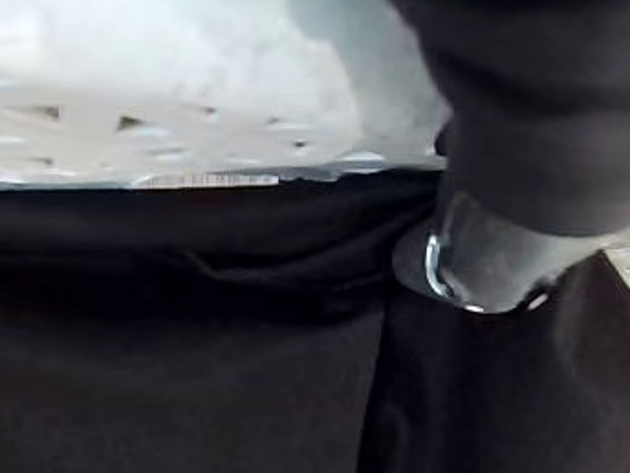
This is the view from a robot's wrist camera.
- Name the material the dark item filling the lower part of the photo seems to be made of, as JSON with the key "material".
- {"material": "fabric"}
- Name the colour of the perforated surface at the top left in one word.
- White
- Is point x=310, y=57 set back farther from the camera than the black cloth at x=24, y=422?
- no
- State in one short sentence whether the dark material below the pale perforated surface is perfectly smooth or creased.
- It is creased.
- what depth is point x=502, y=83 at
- roughly 58 mm
